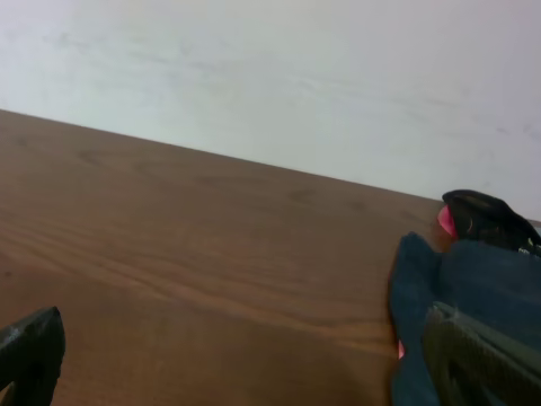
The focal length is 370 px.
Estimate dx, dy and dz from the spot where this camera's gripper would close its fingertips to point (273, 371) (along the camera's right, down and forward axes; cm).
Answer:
(1.0, 9.6, 19.0)

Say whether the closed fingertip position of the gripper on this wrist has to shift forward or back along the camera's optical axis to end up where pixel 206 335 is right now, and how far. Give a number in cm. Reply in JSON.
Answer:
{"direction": "forward", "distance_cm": 20.7}

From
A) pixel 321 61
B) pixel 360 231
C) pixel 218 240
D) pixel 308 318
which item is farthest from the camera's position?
pixel 321 61

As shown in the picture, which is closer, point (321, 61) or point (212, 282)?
point (212, 282)

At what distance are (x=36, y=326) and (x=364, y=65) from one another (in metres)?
0.543

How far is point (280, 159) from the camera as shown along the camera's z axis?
619mm

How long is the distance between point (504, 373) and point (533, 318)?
33.9cm

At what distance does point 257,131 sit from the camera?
1.971 ft

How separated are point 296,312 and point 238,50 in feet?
1.300

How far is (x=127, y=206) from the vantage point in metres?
0.441

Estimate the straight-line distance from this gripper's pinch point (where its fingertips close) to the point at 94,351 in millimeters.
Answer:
227

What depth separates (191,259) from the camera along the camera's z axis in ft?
1.246

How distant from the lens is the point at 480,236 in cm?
47.9

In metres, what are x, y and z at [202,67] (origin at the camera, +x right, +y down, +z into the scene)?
(-0.107, -0.213, 0.564)

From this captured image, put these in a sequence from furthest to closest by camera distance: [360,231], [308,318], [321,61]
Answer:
[321,61] > [360,231] > [308,318]

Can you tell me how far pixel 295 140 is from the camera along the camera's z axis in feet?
1.968

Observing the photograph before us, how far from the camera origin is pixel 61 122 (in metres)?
0.632

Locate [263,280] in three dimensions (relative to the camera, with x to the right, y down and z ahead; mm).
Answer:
(-8, 78, 373)

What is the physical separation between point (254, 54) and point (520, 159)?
42.5cm

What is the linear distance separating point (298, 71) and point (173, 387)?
1.490ft

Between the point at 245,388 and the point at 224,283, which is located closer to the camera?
the point at 245,388

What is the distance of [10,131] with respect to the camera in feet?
1.869

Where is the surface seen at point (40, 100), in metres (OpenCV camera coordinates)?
(-0.418, -0.185, 0.626)

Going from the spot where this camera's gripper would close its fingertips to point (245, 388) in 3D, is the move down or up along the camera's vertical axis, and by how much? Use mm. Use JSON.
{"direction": "down", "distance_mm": 102}

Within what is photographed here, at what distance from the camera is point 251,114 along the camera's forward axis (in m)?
0.589

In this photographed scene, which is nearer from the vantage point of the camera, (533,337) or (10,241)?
(533,337)

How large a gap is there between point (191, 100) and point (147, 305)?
0.378 metres
